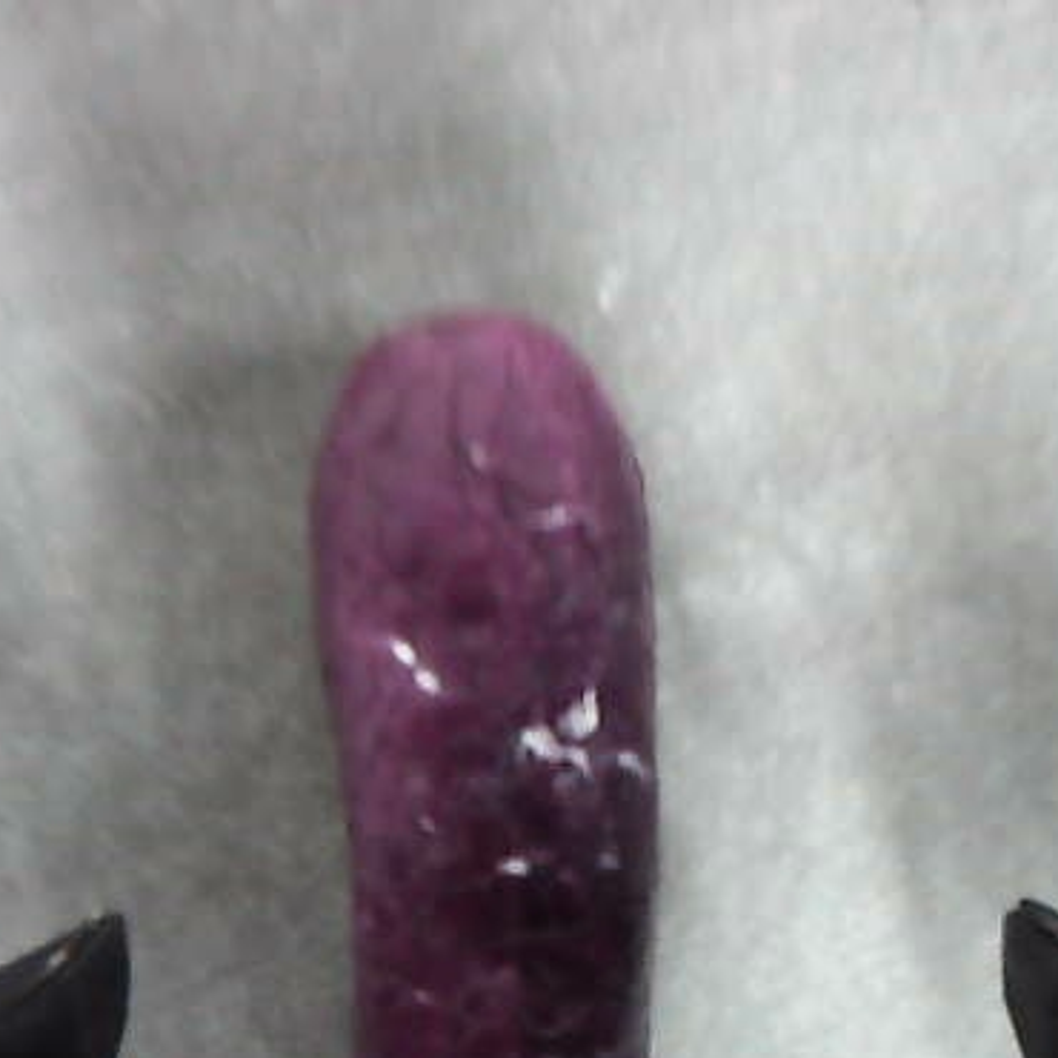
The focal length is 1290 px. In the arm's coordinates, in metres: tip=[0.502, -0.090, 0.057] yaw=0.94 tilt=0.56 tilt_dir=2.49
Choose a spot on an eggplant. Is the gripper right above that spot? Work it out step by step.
Eggplant: at (496, 862)
Spot straight below the gripper: (569, 950)
Error right in the picture ≈ -0.006 m
Error up in the picture ≈ 0.009 m
Picture right, in the arm's axes = (cos(yaw), sin(yaw)) = (cos(0.94), sin(0.94)) = (0.590, 0.808)
Picture up, in the arm's axes = (-sin(yaw), cos(yaw)) = (-0.808, 0.590)
Move = error right × picture right + error up × picture up = -0.006 × (0.590, 0.808) + 0.009 × (-0.808, 0.590) = (-0.011, 0.000) m
New position = tip + move = (0.502, -0.090) + (-0.011, 0.000) = (0.491, -0.090) m
Distance to move = √((-0.011)² + 0.000²) = 0.011 m
Lined up (within 0.02 m)? 0.011 < 0.02, so yes
